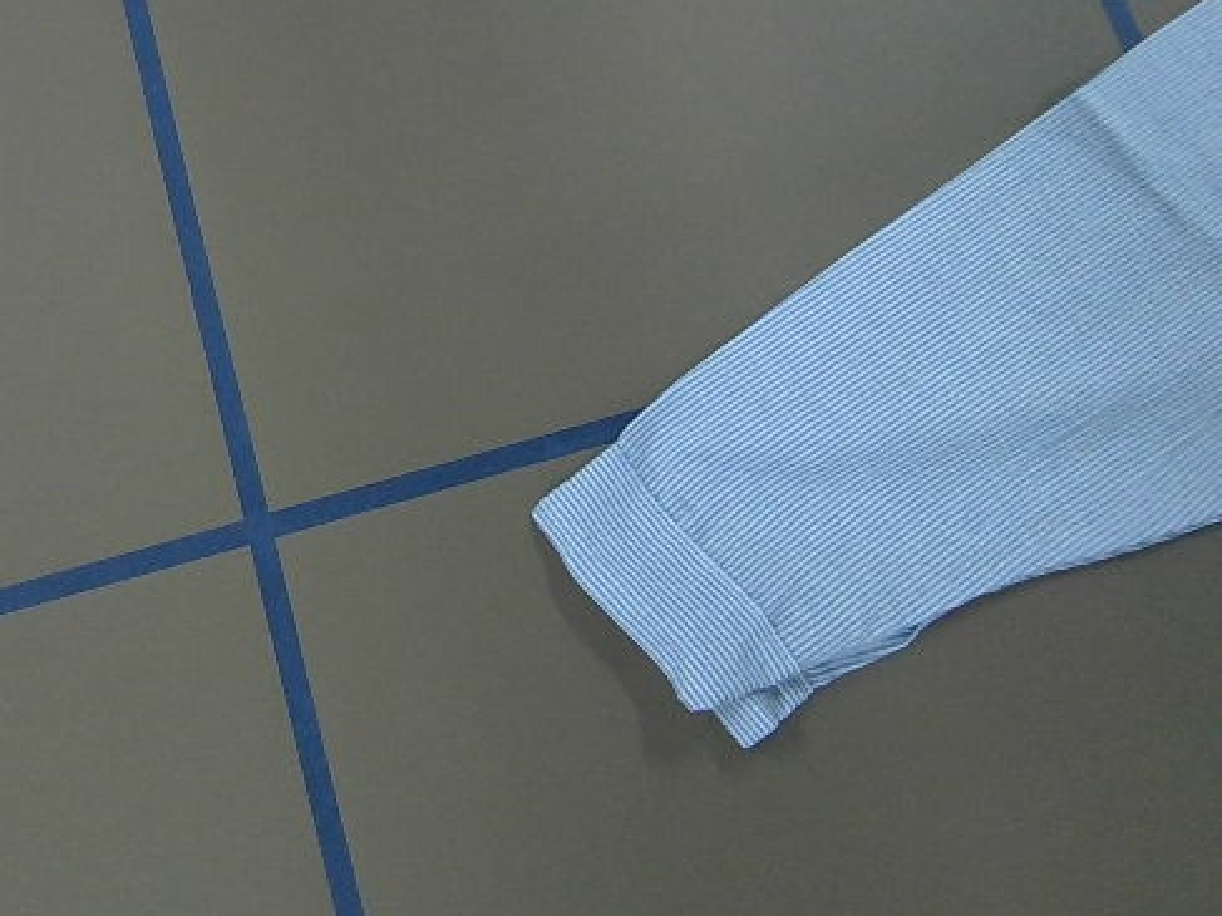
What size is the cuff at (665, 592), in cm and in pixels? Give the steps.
Physical span ≈ 11.4 cm
Edges: (570, 483), (780, 723)
Span in pixels = √((780 − 570)² + (723 − 483)²) = 319 px
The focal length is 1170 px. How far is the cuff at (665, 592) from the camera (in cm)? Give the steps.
Distance from the camera = focal length × physical span ÷ span in pixels = 1170 × 11.4 ÷ 319 = 41.8 cm
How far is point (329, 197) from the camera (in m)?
0.483
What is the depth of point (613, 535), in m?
0.442
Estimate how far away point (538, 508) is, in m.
0.447
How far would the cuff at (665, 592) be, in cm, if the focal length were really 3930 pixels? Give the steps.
Distance from the camera = focal length × physical span ÷ span in pixels = 3930 × 11.4 ÷ 319 = 140.4 cm
